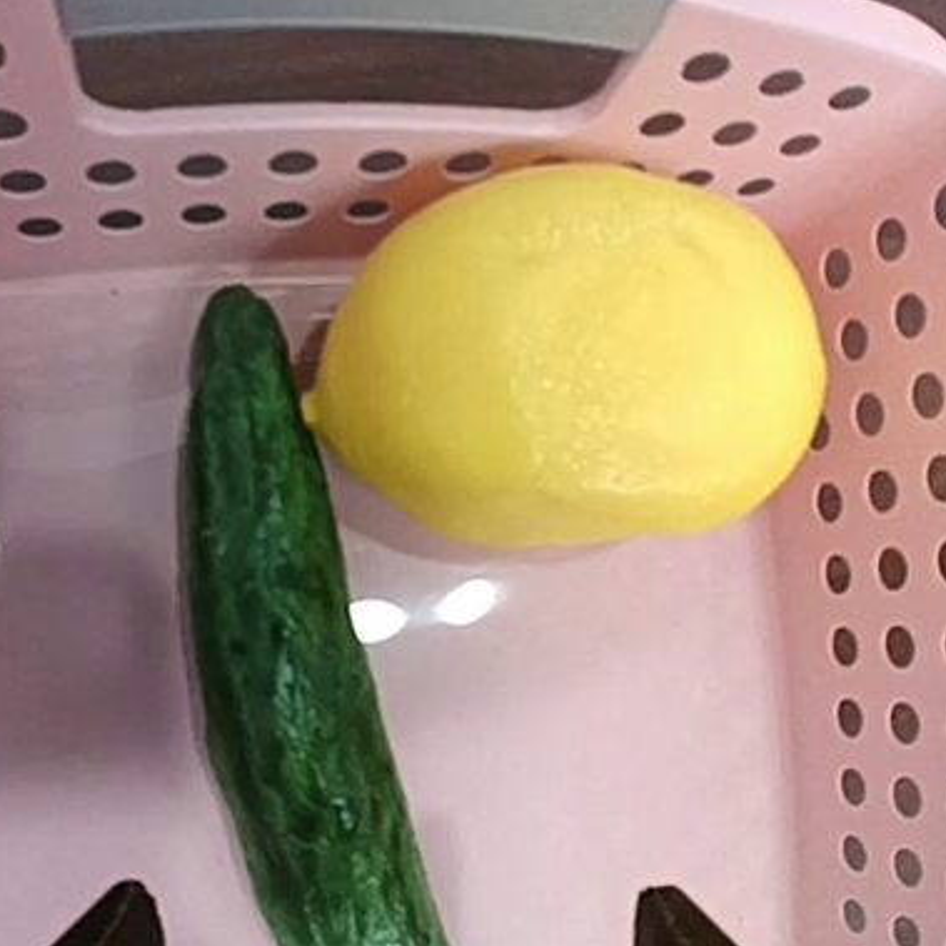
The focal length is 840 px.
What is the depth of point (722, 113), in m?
0.120
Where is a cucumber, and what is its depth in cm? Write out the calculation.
Position in the image: (298, 740)
Endpoints: (206, 720), (369, 675)
Span in the image = √((369 − 206)² + (720 − 675)²) = 169 px
Physical span ≈ 2.7 cm
Depth = focal length × physical span / span in the image = 840 × 2.7 / 169 = 13.4 cm
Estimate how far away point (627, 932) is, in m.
0.156
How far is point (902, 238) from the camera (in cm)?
12.5
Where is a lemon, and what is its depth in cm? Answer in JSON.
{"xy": [575, 353], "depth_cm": 11.1}
